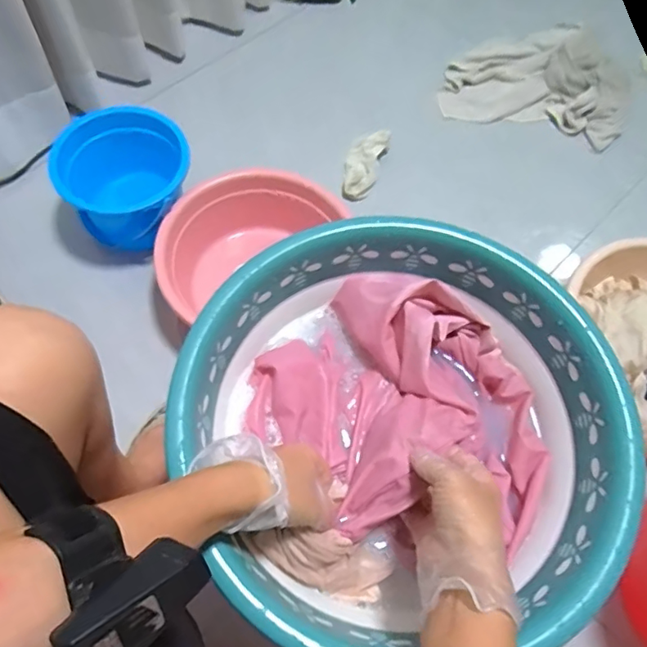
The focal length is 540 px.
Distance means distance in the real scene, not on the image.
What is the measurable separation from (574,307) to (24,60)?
98.1 centimetres

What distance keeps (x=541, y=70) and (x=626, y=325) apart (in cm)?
63.7

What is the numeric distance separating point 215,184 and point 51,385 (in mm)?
565

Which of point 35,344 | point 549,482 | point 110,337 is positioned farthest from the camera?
point 110,337

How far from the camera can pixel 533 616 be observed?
38.6 centimetres

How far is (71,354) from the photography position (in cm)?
36.8

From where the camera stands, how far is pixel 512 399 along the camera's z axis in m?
0.523

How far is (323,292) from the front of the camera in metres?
0.545

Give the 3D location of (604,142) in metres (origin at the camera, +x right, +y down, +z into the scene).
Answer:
(0.562, -0.361, 1.114)

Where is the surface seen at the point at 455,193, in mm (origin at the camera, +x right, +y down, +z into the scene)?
(262, -259, 1094)

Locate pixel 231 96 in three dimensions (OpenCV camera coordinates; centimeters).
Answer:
(-20.3, -50.1, 119.8)

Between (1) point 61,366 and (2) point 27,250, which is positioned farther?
(2) point 27,250

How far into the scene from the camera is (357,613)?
42.4 centimetres

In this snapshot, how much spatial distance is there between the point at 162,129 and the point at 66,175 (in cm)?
17.4

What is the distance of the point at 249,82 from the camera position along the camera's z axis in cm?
120.8

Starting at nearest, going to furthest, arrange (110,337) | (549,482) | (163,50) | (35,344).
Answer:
(35,344), (549,482), (110,337), (163,50)

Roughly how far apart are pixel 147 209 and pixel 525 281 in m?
0.553

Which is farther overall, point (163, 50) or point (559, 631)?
point (163, 50)

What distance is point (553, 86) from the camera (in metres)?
1.160

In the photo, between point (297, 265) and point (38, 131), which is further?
point (38, 131)

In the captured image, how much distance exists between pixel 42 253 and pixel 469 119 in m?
0.855

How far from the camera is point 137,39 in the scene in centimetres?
101.8

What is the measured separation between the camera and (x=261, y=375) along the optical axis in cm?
51.4
